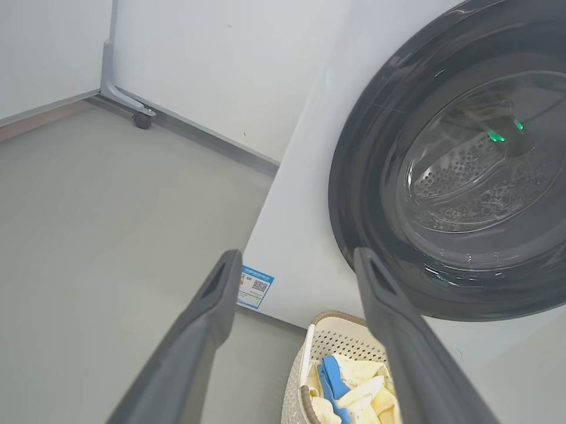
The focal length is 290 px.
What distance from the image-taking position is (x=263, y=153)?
103.0cm

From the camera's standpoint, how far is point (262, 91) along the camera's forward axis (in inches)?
35.70

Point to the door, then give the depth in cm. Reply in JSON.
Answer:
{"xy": [356, 176], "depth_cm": 36.9}

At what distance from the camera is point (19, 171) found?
661 mm

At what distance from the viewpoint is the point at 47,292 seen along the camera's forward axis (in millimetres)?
492

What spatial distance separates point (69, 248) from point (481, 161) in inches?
28.70

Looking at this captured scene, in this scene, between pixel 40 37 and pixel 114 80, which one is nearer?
pixel 40 37

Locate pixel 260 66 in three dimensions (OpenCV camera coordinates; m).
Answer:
(-0.068, -0.440, 0.867)

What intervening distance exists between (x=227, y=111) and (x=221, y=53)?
17.1 cm

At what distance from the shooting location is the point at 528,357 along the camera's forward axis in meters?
0.844

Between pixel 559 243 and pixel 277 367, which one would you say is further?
pixel 277 367

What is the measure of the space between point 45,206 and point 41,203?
1.2 cm

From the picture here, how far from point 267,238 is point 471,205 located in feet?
1.071

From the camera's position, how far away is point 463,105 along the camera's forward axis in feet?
1.135

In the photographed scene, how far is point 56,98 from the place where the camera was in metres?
0.799

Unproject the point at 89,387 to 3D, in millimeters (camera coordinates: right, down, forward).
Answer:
(-275, 251, 419)

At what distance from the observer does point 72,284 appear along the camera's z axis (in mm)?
520
